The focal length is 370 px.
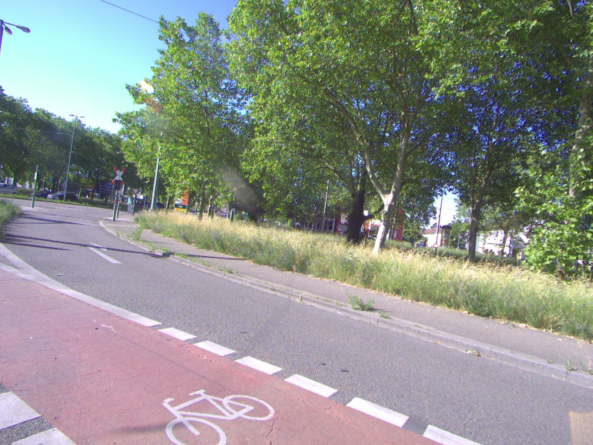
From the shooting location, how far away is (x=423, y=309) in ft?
26.0

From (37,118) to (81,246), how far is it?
75.3 metres

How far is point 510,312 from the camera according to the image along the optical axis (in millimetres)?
7511

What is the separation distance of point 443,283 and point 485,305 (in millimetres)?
1244

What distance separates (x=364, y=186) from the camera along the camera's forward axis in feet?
102

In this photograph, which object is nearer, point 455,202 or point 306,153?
point 306,153

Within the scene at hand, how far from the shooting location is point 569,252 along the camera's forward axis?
11.4 meters

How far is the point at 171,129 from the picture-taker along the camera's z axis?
2450 cm

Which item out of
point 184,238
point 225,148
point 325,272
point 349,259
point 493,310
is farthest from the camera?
point 225,148

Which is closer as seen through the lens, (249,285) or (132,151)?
(249,285)

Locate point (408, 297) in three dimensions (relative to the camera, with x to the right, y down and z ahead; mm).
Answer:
(2805, 1794, 8903)

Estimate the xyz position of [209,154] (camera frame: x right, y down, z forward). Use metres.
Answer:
(-5.88, -4.43, 25.57)

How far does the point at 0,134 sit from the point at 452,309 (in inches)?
3030

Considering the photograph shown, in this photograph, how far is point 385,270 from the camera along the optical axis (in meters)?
10.2

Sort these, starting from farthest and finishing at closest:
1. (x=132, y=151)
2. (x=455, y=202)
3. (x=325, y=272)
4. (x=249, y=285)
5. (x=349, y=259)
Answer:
(x=455, y=202) → (x=132, y=151) → (x=325, y=272) → (x=349, y=259) → (x=249, y=285)

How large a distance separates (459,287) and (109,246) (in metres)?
12.4

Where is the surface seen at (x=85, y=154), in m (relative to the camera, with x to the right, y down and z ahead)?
(-45.61, -14.04, 82.55)

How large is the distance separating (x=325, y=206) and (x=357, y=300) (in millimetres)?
50736

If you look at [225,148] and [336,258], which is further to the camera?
[225,148]

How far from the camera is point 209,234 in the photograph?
16.8 m

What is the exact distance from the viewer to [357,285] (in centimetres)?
1006

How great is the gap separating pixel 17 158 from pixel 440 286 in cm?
7742

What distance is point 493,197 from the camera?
1112 inches
